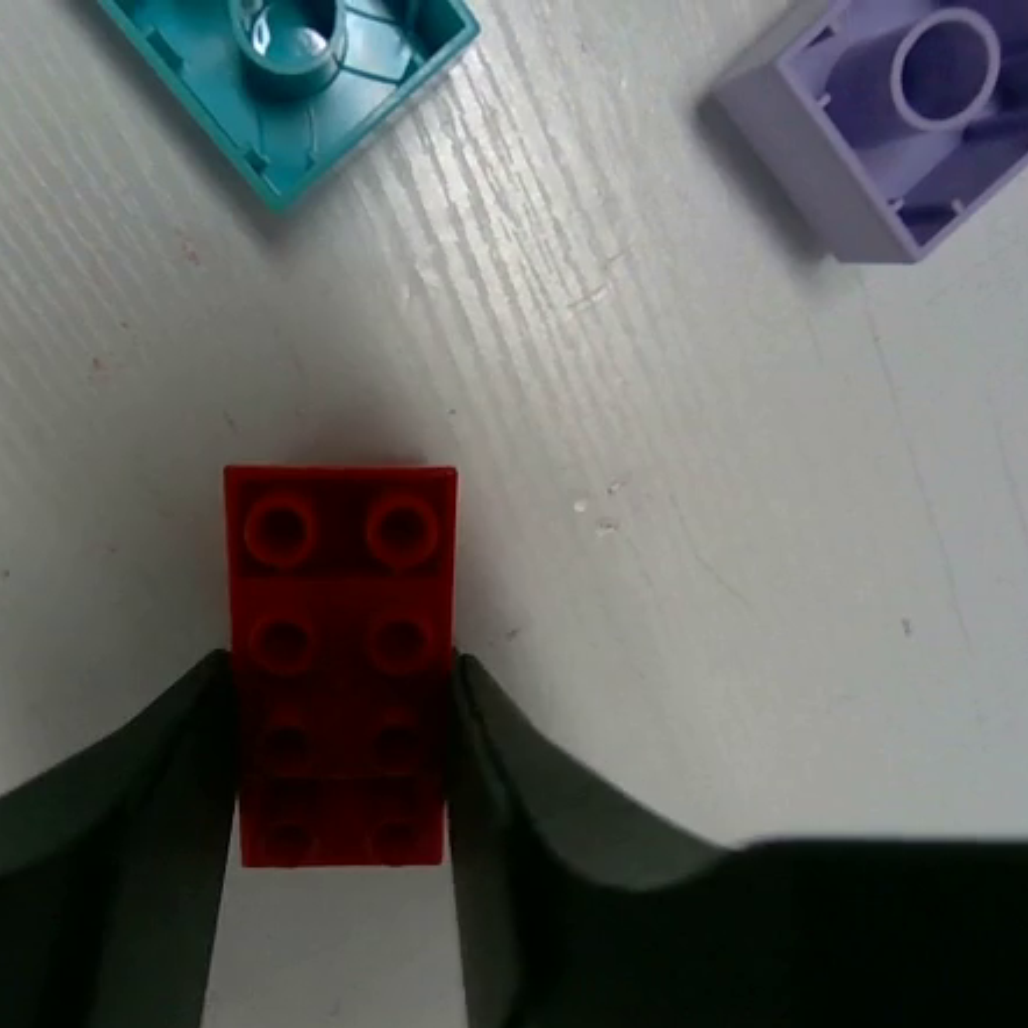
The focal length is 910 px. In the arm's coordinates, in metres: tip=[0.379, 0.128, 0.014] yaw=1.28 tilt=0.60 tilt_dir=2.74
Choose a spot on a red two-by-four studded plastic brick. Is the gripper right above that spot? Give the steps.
Red two-by-four studded plastic brick: at (340, 561)
Going straight down, the gripper lands at: (343, 673)
Offset right in the image ≈ -0.001 m
Offset up in the image ≈ 0.024 m
Image right, in the arm's axes = (cos(yaw), sin(yaw)) = (cos(1.28), sin(1.28)) = (0.287, 0.958)
Image up, in the arm's axes = (-sin(yaw), cos(yaw)) = (-0.958, 0.287)
Move = offset right * image right + offset up * image up = -0.001 * (0.287, 0.958) + 0.024 * (-0.958, 0.287) = (-0.023, 0.006) m
Target = tip + move = (0.379, 0.128) + (-0.023, 0.006) = (0.356, 0.134) m
Distance to move = sqrt((-0.023)^2 + 0.006^2) = 0.024 m
Lined up (within 0.02 m)? 0.024 >= 0.02, so no
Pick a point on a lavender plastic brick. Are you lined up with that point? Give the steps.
Lavender plastic brick: at (917, 105)
Going straight down, the gripper lands at: (343, 673)
Offset right in the image ≈ 0.073 m
Offset up in the image ≈ 0.083 m
Image right, in the arm's axes = (cos(yaw), sin(yaw)) = (cos(1.28), sin(1.28)) = (0.287, 0.958)
Image up, in the arm's axes = (-sin(yaw), cos(yaw)) = (-0.958, 0.287)
Move = offset right * image right + offset up * image up = 0.073 * (0.287, 0.958) + 0.083 * (-0.958, 0.287) = (-0.059, 0.094) m
Target = tip + move = (0.379, 0.128) + (-0.059, 0.094) = (0.320, 0.222) m
Distance to move = sqrt((-0.059)^2 + 0.094^2) = 0.111 m
Lined up (within 0.02 m)? 0.111 >= 0.02, so no
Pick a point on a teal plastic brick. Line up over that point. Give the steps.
Teal plastic brick: at (291, 56)
Going straight down, the gripper lands at: (343, 673)
Offset right in the image ≈ -0.006 m
Offset up in the image ≈ 0.088 m
Image right, in the arm's axes = (cos(yaw), sin(yaw)) = (cos(1.28), sin(1.28)) = (0.287, 0.958)
Image up, in the arm's axes = (-sin(yaw), cos(yaw)) = (-0.958, 0.287)
Move = offset right * image right + offset up * image up = -0.006 * (0.287, 0.958) + 0.088 * (-0.958, 0.287) = (-0.086, 0.020) m
Target = tip + move = (0.379, 0.128) + (-0.086, 0.020) = (0.293, 0.148) m
Distance to move = sqrt((-0.086)^2 + 0.020^2) = 0.088 m
Already lined up (within 0.02 m)? 0.088 >= 0.02, so no
